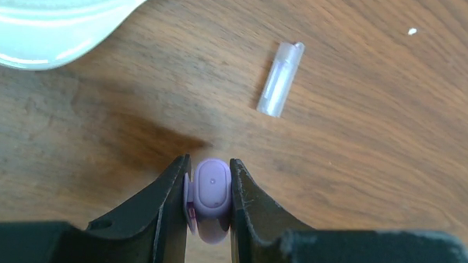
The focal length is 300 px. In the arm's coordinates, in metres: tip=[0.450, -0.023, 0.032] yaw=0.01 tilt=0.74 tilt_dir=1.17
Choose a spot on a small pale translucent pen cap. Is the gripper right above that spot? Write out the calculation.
Small pale translucent pen cap: pixel (286, 60)
Where the gripper would land: (200, 154)
Offset right in the image: about 0.047 m
Offset up in the image: about 0.051 m
Image right, in the arm's axes = (cos(yaw), sin(yaw)) = (cos(0.01), sin(0.01)) = (1.000, 0.010)
Image up, in the arm's axes = (-sin(yaw), cos(yaw)) = (-0.010, 1.000)
Move = offset right * image right + offset up * image up = 0.047 * (1.000, 0.010) + 0.051 * (-0.010, 1.000) = (0.046, 0.051) m
Goal = tip + move = (0.450, -0.023) + (0.046, 0.051) = (0.496, 0.028) m
Length of the move = sqrt(0.046^2 + 0.051^2) = 0.069 m
Lined up (within 0.02 m)? 0.069 >= 0.02, so no
